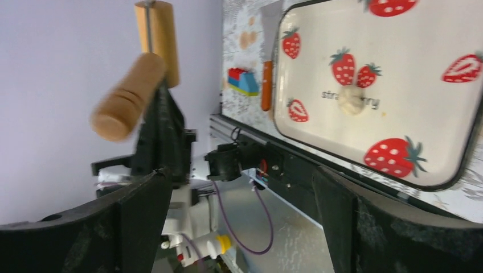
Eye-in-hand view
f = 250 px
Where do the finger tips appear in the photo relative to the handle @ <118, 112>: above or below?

below

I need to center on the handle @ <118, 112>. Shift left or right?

left

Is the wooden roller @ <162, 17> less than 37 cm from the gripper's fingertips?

yes

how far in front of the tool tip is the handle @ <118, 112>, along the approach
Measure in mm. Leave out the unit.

36

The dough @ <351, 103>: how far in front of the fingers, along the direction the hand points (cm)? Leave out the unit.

20.7

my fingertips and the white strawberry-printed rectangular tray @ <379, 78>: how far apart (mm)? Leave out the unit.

319

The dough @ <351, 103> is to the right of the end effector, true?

yes

